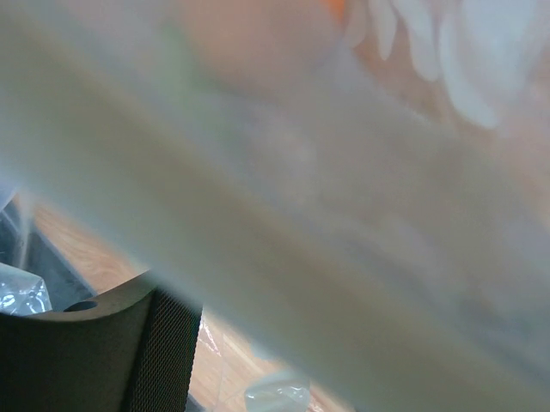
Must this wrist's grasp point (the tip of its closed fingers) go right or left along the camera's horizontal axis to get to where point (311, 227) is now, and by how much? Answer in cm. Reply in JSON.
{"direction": "right", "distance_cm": 2.4}

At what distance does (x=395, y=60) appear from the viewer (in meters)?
0.166

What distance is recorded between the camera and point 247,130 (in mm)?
208

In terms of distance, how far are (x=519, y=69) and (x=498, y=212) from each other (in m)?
0.062

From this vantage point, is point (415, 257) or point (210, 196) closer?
point (415, 257)

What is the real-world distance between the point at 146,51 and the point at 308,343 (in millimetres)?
228

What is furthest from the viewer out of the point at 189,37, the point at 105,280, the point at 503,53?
the point at 105,280

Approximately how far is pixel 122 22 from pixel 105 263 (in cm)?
18.6

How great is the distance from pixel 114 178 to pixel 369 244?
0.591ft

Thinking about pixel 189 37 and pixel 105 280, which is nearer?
pixel 189 37

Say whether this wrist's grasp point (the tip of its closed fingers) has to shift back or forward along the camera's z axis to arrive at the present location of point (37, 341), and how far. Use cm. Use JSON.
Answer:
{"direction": "back", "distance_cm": 10.4}

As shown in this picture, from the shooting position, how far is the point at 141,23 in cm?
24.0

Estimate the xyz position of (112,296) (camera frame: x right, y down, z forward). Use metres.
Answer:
(-0.042, 0.024, 0.087)

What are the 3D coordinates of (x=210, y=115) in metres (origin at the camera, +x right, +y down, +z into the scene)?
(-0.040, -0.059, 0.220)

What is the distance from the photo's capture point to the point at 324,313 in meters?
0.188

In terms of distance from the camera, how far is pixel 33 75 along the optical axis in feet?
0.818

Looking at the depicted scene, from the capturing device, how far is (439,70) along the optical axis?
15.6cm

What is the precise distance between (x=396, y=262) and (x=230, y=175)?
11.1 cm

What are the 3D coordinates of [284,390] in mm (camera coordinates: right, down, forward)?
(8, 111, 197)

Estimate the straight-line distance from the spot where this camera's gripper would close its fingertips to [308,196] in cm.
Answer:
5.4

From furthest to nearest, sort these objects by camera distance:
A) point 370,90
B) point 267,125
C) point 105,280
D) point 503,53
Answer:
1. point 105,280
2. point 267,125
3. point 370,90
4. point 503,53

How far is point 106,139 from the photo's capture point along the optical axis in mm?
238

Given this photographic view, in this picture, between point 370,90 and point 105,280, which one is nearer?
point 370,90

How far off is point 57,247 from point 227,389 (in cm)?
20.0

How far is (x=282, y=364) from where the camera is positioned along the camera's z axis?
7.79 inches

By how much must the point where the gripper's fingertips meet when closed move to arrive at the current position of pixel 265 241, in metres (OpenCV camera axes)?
(-0.003, 0.002, 0.053)

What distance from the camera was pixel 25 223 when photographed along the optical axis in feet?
1.045
